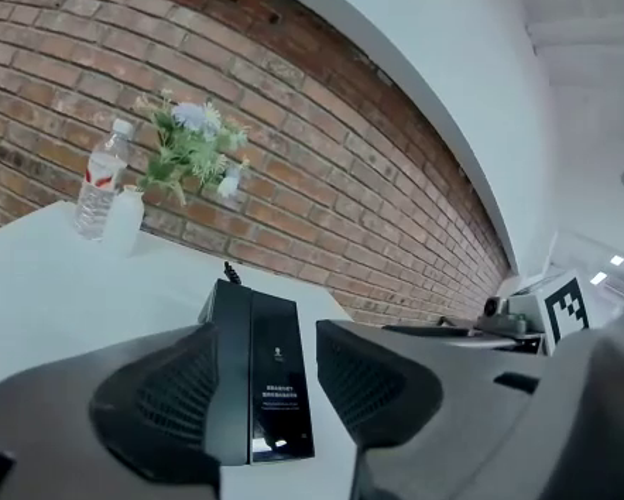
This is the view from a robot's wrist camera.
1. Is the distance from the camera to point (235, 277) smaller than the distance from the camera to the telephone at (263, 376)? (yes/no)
no
